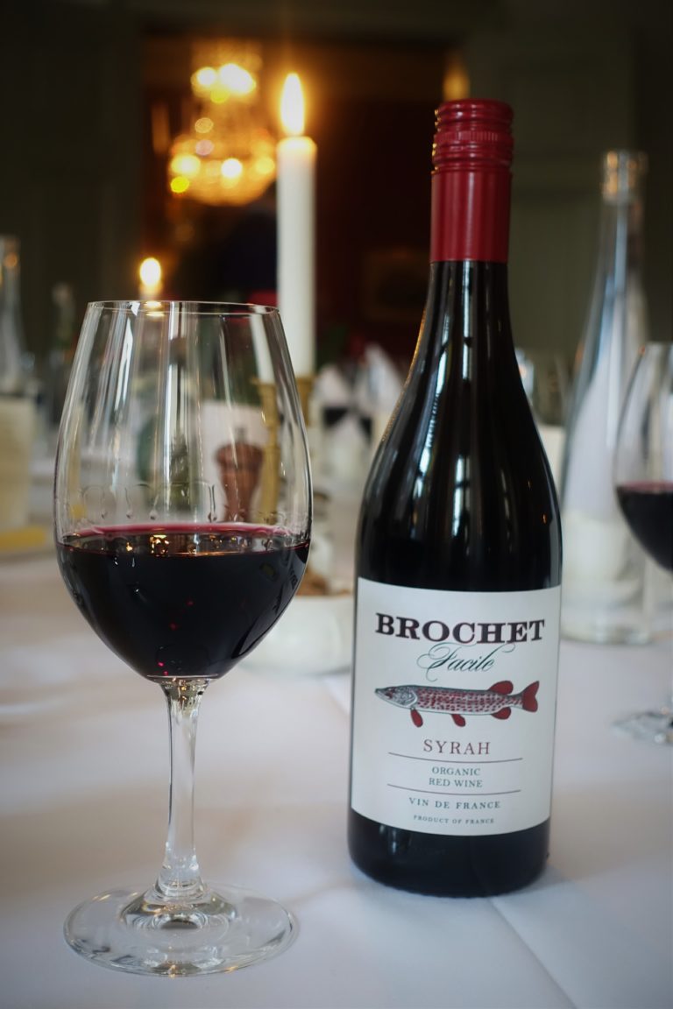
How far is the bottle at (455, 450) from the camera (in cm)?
53.9
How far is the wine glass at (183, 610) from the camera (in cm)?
47.0
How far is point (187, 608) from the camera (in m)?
0.427
